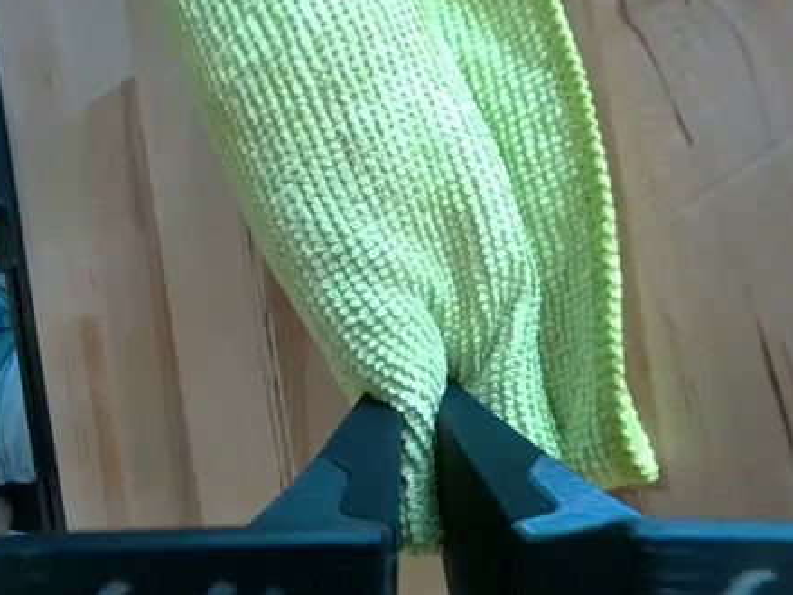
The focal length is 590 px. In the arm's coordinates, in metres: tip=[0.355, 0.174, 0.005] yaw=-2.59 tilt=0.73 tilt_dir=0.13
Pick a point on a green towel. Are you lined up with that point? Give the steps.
Green towel: pixel (398, 100)
Going straight down, the gripper lands at: (447, 397)
Gap right in the picture ≈ -0.005 m
Gap up in the picture ≈ 0.056 m
Picture right, in the arm's axes = (cos(yaw), sin(yaw)) = (cos(-2.59), sin(-2.59)) = (-0.852, -0.524)
Picture up, in the arm's axes = (-sin(yaw), cos(yaw)) = (0.524, -0.852)
Move = gap right × picture right + gap up × picture up = -0.005 × (-0.852, -0.524) + 0.056 × (0.524, -0.852) = (0.034, -0.045) m
Target = tip + move = (0.355, 0.174) + (0.034, -0.045) = (0.389, 0.129) m
Length of the move = √(0.034² + (-0.045)²) = 0.056 m
Lined up (within 0.02 m)? 0.056 ≥ 0.02, so no
